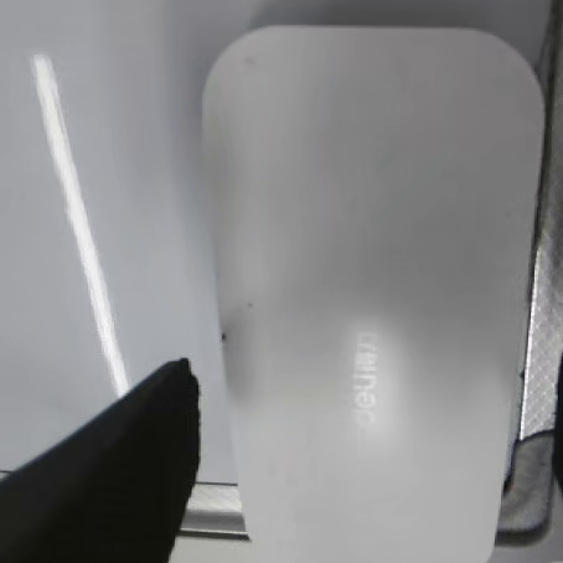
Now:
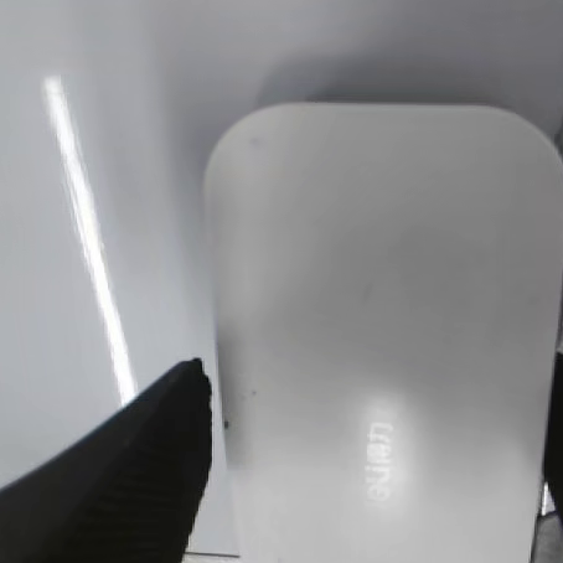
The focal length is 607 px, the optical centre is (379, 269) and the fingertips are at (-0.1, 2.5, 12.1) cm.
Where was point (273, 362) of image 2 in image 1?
[268, 279]
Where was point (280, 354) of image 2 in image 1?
[275, 270]
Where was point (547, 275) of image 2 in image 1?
[523, 192]
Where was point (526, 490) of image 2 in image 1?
[501, 419]
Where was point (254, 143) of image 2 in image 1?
[250, 65]
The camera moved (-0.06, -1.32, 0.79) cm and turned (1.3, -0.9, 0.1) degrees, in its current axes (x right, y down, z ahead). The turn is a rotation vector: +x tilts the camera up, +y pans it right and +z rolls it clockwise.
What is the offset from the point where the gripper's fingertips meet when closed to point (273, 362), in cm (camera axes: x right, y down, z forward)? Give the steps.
Match in image 1: (268, 279)
Lens distortion: small
Without the rotation = (268, 279) rotated by (-1.3, 0.9, -0.1) degrees = (278, 293)
Parallax in y = 293 - 362 = -69 px
Pixels from centre = 293 - 269 = 24 px
Depth = (focal length * move down - pixels from centre * move ahead) / parallax = (607 * (-1.32) - 24 * 0.79) / (-69) = (-801.24 - 18.96) / (-69) = -820.2 / (-69) = 11.9 cm
Right of the camera = (x - centre x) * depth / focal length = (273 - 379) * 11.9 / 607 = -2.1 cm
Down from the camera = (y - centre y) * depth / focal length = (362 - 269) * 11.9 / 607 = 1.8 cm
From the fingertips = (right, down, depth) - fingertips = (-2.1, 1.8, 11.9) - (-0.1, 2.5, 12.1) = (-2.0, -0.7, -0.2) cm
Between the fingers? yes
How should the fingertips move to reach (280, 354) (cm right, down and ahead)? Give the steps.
Match in image 1: (275, 270)
Lens distortion: small
Without the rotation = (275, 270) rotated by (-1.3, 0.9, -0.1) degrees = (285, 284)
Parallax in y = 284 - 354 = -70 px
Pixels from centre = 284 - 269 = 15 px
Depth = (focal length * move down - pixels from centre * move ahead) / parallax = (607 * (-1.32) - 15 * 0.79) / (-70) = (-801.24 - 11.85) / (-70) = -813.09 / (-70) = 11.6 cm
Right of the camera = (x - centre x) * depth / focal length = (280 - 379) * 11.6 / 607 = -1.9 cm
Down from the camera = (y - centre y) * depth / focal length = (354 - 269) * 11.6 / 607 = 1.6 cm
From the fingertips = (right, down, depth) - fingertips = (-1.9, 1.6, 11.6) - (-0.1, 2.5, 12.1) = (-1.8, -0.9, -0.5) cm
Between the fingers? maybe
